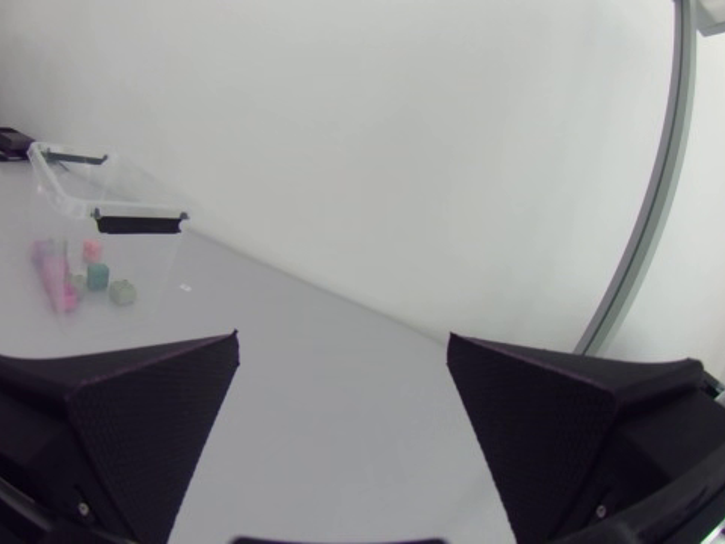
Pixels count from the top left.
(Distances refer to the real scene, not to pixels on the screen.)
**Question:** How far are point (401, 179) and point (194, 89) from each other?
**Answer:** A straight line from point (401, 179) to point (194, 89) would be 56.1 cm long.

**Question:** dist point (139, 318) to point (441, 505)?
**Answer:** Point (139, 318) and point (441, 505) are 44.5 cm apart.

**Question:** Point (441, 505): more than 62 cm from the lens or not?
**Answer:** no

